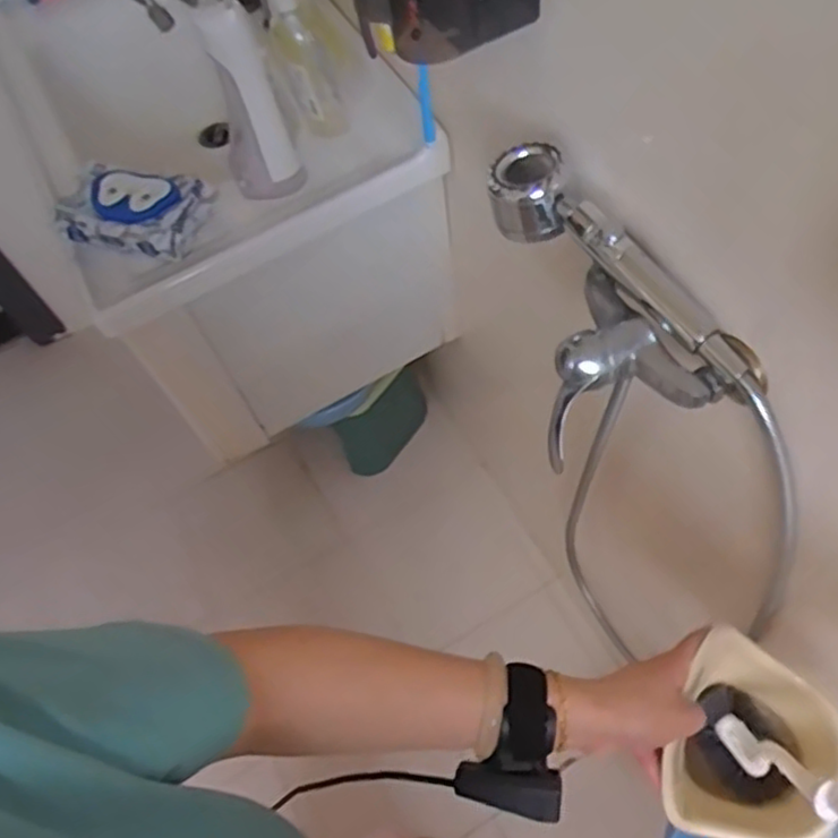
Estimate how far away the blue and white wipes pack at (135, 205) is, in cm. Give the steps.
Edges: (60, 199), (201, 227)
Real size ≈ 17.2 cm
Apparent size = √((201 - 60)² + (227 - 199)²) = 144 px
Focal length ≈ 750 px
Distance = focal length · real size / apparent size = 750 · 17.2 / 144 = 89.6 cm
